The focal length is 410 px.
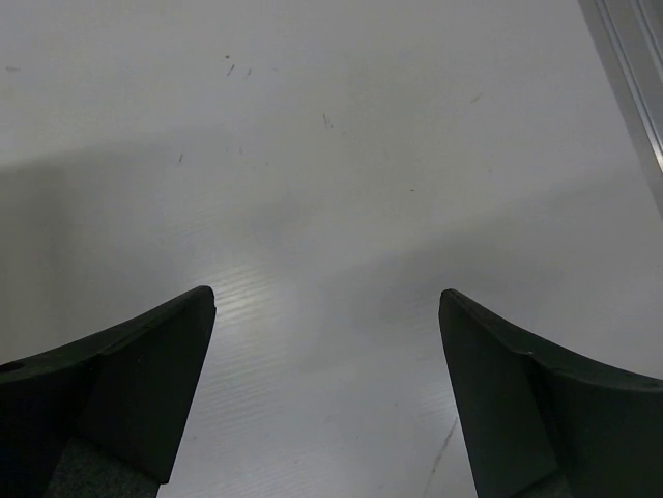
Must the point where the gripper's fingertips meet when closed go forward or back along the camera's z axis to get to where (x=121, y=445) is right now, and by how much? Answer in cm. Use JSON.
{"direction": "back", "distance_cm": 6.0}

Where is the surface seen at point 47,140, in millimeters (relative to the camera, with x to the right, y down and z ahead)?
(-228, -82, 312)

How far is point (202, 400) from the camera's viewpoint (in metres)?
0.30

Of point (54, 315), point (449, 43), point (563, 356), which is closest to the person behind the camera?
point (563, 356)

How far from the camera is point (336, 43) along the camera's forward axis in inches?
12.88

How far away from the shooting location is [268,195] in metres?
0.31

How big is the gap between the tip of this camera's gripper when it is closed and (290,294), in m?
0.16

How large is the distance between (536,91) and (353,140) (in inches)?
6.11

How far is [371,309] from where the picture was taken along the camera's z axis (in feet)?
1.01

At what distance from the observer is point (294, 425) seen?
0.30m

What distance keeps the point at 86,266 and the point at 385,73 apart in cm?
27.7

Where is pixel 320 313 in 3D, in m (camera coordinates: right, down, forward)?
(-0.015, 0.051, 0.307)

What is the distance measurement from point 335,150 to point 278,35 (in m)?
0.11

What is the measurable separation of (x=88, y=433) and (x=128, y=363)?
0.056 ft

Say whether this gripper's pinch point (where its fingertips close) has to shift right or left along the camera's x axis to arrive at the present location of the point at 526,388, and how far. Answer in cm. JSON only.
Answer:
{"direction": "right", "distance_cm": 4.2}

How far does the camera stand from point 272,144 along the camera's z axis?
0.32 meters

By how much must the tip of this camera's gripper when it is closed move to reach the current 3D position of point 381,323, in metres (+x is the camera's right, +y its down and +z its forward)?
(0.037, 0.039, 0.158)

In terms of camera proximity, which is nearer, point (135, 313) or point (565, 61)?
point (135, 313)

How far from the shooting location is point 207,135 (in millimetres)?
317

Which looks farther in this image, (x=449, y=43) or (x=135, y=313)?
(x=449, y=43)

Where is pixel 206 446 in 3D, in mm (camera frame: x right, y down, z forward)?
(-98, 147, 295)

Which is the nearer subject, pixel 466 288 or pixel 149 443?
pixel 149 443

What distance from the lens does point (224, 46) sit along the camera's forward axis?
32.4 cm

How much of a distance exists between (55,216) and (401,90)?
11.26 inches

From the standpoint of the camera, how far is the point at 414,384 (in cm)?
30.4

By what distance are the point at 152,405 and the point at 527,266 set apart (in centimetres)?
28.8

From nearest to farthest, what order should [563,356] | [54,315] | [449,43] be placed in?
[563,356]
[54,315]
[449,43]
